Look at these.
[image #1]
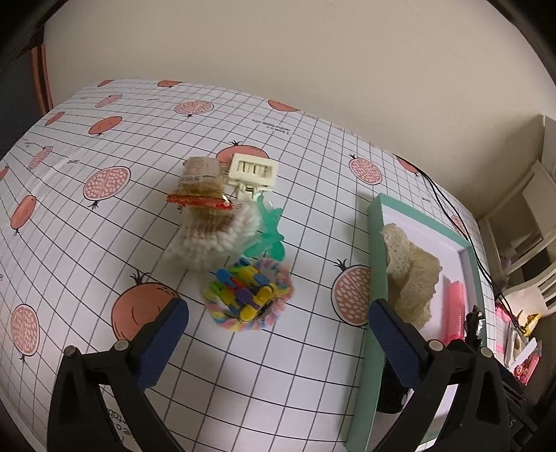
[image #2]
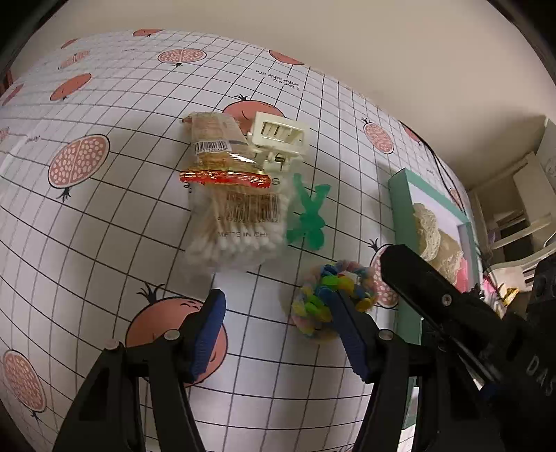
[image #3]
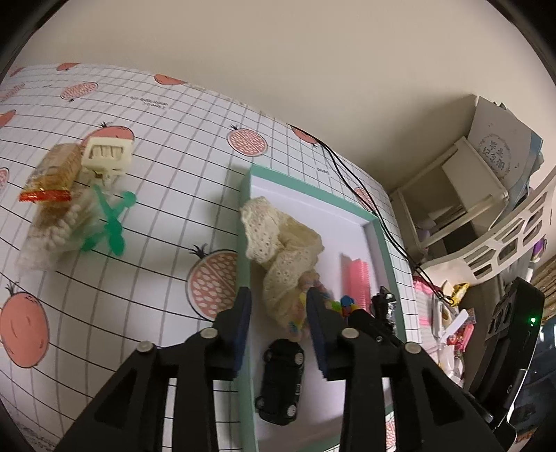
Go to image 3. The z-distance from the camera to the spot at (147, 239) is 16.0 cm.
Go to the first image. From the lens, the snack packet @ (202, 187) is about 16.7 cm away.
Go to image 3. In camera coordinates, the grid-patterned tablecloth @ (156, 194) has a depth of 18.2 cm.
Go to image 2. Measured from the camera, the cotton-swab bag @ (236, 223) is 11.6 cm away.
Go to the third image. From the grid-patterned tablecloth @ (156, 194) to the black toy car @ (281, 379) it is 19.9 cm.
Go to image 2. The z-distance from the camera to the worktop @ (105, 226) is 11.8 cm.
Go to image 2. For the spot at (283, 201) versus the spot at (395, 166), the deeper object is the spot at (395, 166).
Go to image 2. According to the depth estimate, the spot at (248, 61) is 23.5 cm from the camera.
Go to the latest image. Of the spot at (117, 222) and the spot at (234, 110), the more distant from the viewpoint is the spot at (234, 110).
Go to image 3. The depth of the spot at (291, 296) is 15.0 cm.
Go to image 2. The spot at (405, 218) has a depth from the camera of 20.3 cm.
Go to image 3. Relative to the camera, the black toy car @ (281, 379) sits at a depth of 14.0 cm.
